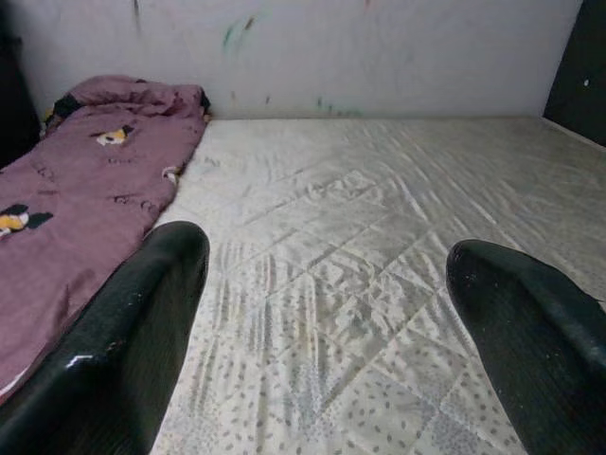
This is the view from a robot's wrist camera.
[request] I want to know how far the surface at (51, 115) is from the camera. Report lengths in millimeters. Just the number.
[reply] 1254
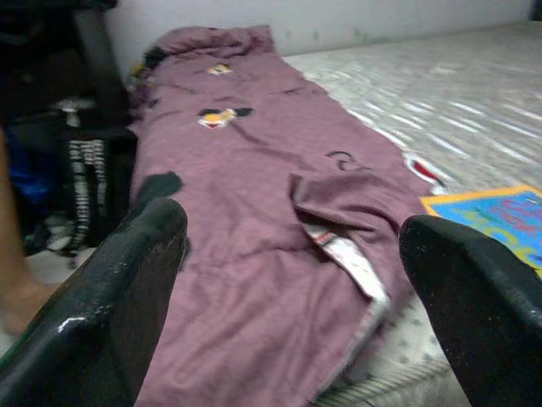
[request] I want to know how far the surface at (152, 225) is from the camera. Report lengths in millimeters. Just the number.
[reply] 80
